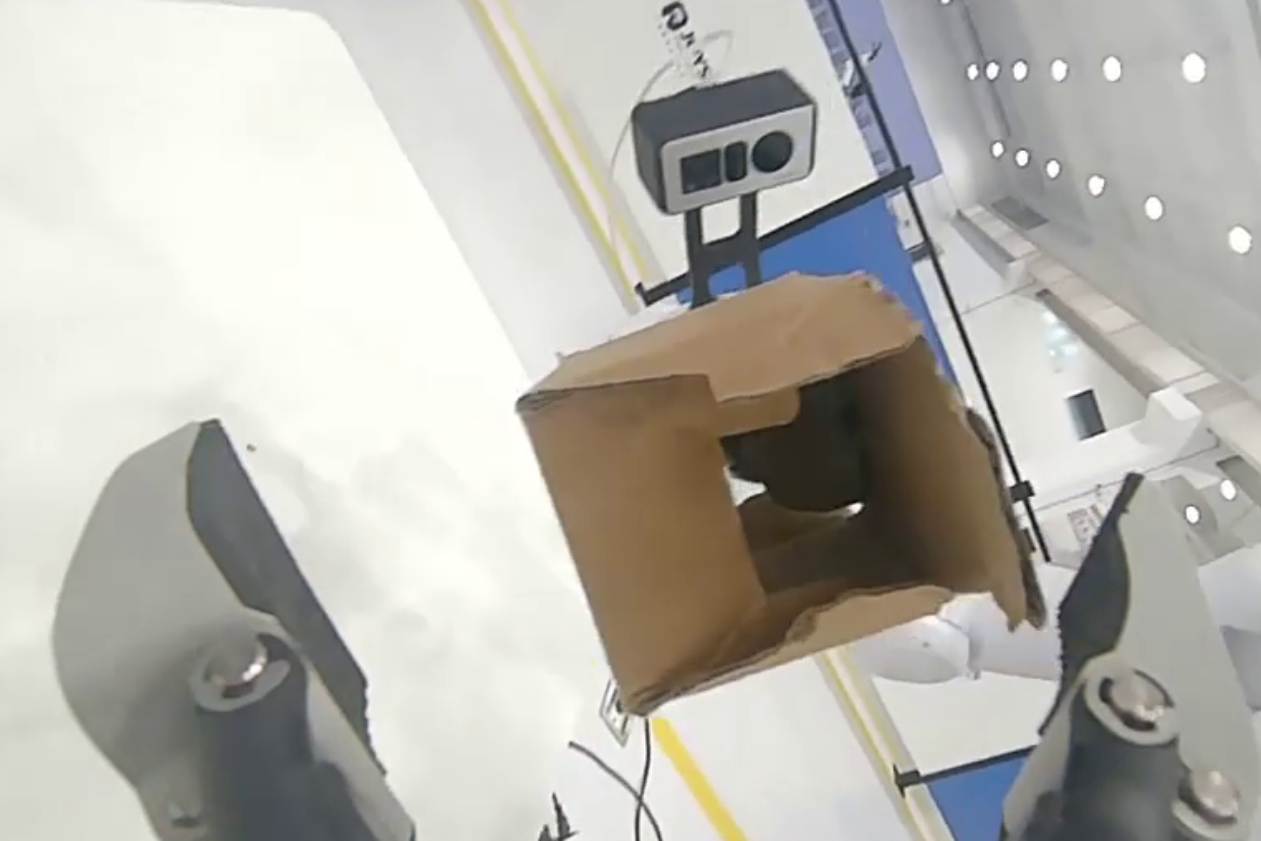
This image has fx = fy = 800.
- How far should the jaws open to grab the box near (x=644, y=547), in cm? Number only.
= 9.1
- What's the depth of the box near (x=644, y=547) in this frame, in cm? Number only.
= 17.9
